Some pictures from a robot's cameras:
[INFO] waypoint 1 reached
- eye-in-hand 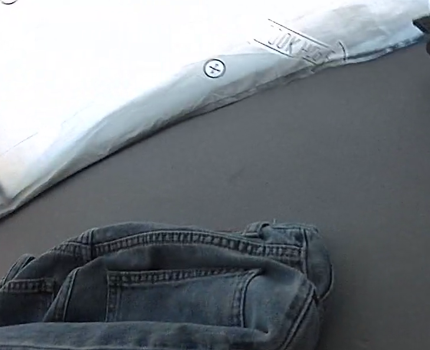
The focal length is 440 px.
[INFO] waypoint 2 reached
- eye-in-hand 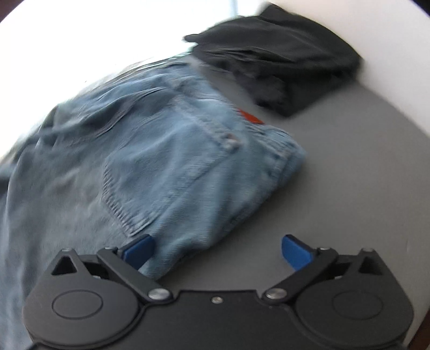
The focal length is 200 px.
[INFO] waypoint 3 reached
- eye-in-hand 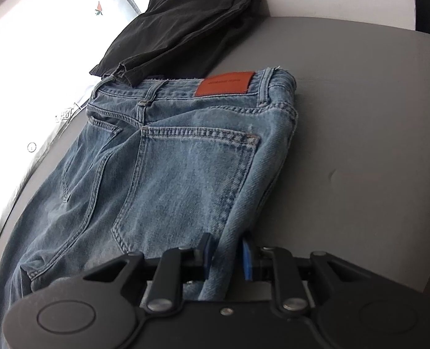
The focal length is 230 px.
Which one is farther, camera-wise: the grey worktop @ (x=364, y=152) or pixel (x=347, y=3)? pixel (x=347, y=3)
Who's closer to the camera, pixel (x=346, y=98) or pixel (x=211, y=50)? pixel (x=346, y=98)
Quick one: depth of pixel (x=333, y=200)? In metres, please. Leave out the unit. 0.143
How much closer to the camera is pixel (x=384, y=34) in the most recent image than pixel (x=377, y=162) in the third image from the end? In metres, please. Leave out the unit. 0.150
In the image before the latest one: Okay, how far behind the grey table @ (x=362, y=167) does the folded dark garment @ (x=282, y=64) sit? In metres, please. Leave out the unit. 0.044
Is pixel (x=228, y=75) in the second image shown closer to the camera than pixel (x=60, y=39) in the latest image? yes
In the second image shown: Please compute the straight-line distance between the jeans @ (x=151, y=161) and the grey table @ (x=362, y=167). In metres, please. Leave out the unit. 0.239
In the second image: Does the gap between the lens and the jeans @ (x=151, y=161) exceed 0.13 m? yes
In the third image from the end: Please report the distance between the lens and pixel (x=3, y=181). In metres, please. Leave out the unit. 0.636
